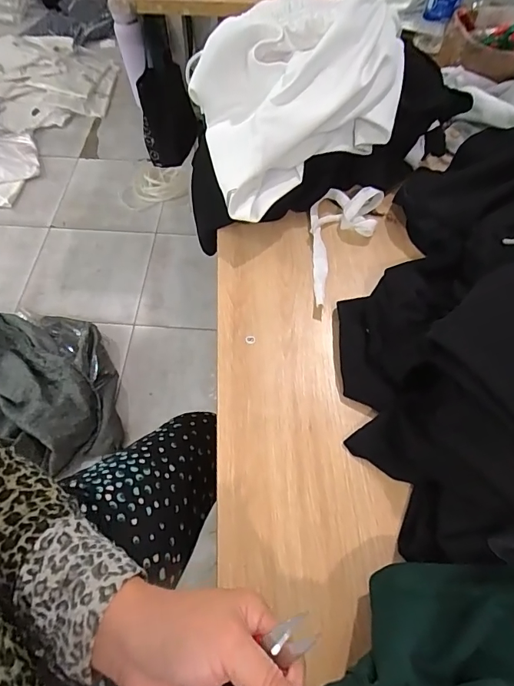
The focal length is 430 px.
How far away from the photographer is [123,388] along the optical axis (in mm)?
1248

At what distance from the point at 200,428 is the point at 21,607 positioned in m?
0.36

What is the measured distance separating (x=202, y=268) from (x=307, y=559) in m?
1.20

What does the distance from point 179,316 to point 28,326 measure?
1.434 feet

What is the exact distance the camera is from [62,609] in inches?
10.55

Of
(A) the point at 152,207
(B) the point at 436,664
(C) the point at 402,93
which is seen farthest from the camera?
(A) the point at 152,207

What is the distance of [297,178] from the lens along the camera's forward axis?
552 millimetres

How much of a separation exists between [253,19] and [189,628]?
2.252 ft

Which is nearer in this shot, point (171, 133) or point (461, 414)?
point (461, 414)

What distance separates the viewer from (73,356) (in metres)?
1.21

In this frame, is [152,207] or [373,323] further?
[152,207]

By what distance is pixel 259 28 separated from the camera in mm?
552

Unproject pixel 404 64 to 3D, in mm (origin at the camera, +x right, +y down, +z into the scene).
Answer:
(202, -381, 587)

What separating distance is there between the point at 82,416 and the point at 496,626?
101.7cm

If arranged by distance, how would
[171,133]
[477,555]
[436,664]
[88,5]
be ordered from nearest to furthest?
[436,664] < [477,555] < [171,133] < [88,5]

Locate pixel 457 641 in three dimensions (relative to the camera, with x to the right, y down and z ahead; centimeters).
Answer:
(14.6, 21.7, 32.4)

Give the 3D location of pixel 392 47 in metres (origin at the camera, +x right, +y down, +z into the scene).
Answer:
(0.179, -0.393, 0.568)

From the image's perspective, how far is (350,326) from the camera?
20.61 inches

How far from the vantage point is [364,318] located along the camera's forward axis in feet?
1.73

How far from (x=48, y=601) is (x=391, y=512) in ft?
0.98

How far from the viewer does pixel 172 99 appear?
111.4cm

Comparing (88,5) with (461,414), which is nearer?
(461,414)

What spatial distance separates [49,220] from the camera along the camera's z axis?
153.4 cm
